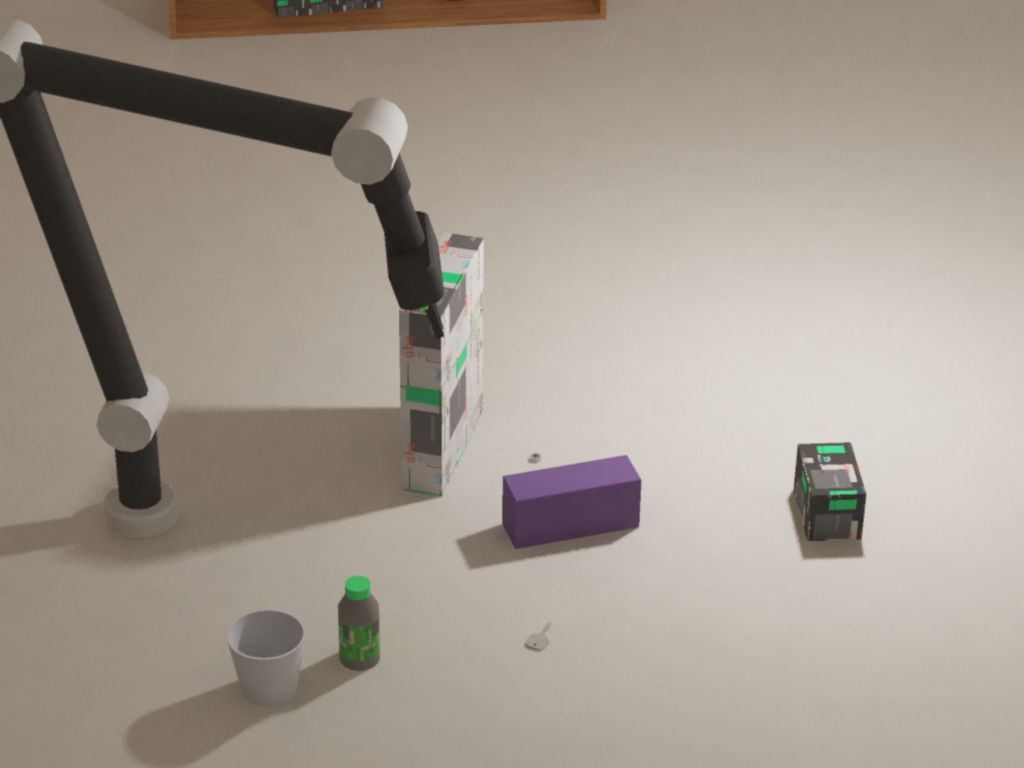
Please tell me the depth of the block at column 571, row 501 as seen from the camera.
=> 3.26 m
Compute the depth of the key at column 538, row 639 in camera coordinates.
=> 3.13 m
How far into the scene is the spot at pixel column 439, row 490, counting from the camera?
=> 3.37 m
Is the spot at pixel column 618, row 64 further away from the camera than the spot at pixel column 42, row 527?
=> yep
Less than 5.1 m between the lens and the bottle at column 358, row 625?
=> yep
